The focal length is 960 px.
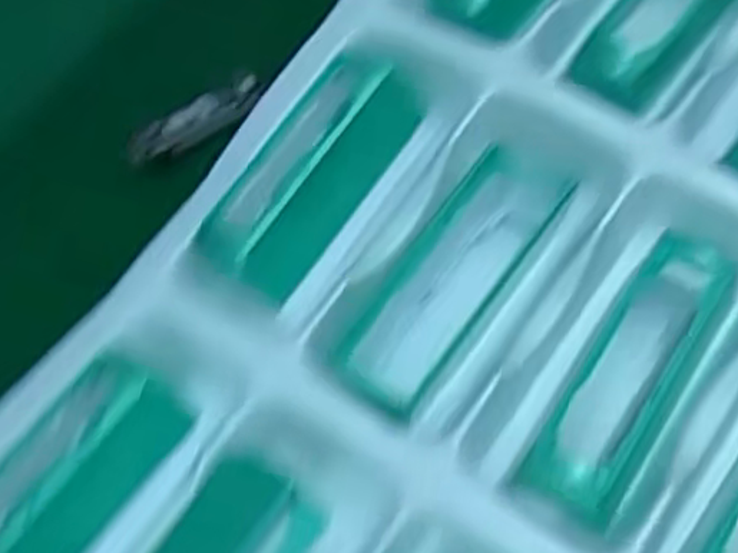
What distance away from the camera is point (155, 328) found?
264mm

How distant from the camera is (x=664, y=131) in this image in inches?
10.83

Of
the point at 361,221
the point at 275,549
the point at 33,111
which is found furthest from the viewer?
the point at 33,111

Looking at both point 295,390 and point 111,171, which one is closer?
point 295,390

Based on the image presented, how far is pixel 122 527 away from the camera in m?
0.246

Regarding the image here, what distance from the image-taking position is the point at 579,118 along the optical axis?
10.88 inches

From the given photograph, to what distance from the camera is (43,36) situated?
591mm

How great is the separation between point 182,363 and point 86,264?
15.38 inches

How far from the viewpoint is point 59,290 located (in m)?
0.632

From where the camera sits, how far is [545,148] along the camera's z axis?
0.897ft

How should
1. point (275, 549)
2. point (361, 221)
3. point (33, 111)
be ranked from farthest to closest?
point (33, 111) > point (361, 221) > point (275, 549)

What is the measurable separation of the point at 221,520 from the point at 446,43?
0.502 ft

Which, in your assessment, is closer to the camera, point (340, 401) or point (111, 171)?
point (340, 401)

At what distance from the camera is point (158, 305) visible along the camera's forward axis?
266 mm

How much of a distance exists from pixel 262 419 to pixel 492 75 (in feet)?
0.393

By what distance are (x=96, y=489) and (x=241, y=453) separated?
41mm

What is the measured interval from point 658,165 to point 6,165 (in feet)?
1.556

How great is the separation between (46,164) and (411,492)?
1.496ft

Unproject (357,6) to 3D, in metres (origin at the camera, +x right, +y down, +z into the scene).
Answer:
(-0.004, -0.084, 0.300)

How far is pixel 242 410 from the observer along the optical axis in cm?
24.8

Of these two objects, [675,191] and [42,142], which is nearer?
[675,191]

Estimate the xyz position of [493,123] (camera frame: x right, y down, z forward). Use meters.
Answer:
(0.036, -0.044, 0.276)

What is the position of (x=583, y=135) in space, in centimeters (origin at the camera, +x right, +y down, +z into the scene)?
(6.1, -4.0, 27.4)
